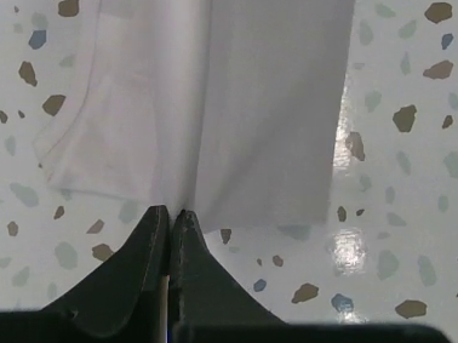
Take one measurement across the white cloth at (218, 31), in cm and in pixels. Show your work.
Real span ≈ 18.8 cm
Opposite edges: (82, 13), (346, 48)
Span in the image = √((346 − 82)² + (48 − 13)²) = 266 px
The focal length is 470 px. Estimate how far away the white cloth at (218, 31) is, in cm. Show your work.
Distance = focal length × real span / span in the image = 470 × 18.8 / 266 = 33.2 cm
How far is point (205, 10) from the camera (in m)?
0.171
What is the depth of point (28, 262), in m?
0.331
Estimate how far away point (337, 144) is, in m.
0.324
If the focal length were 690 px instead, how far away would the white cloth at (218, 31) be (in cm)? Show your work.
Distance = focal length × real span / span in the image = 690 × 18.8 / 266 = 48.8 cm
